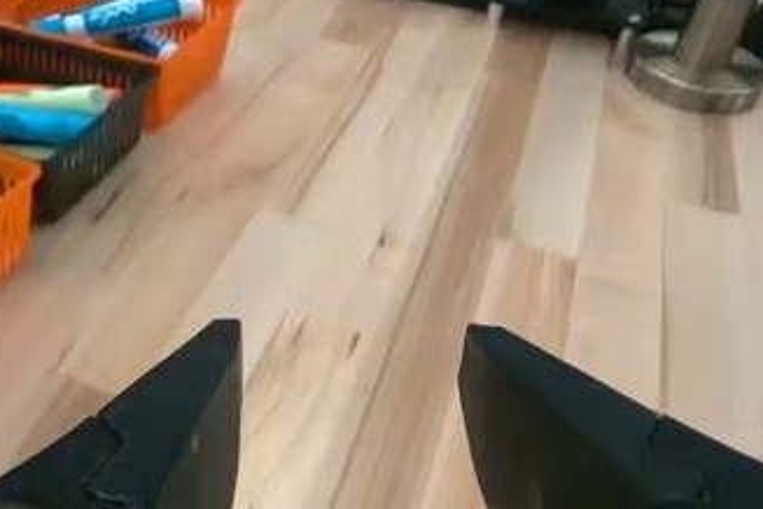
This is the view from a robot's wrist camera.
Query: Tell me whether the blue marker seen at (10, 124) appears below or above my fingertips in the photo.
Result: In the photo, the blue marker seen at (10, 124) is above the fingertips.
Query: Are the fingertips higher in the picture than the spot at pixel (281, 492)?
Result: Yes.
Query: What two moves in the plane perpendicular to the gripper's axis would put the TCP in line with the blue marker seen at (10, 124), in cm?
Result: It's 16.7 cm to the left and 3.6 cm down.
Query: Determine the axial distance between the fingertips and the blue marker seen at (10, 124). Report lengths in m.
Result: About 0.320 m along the axis.
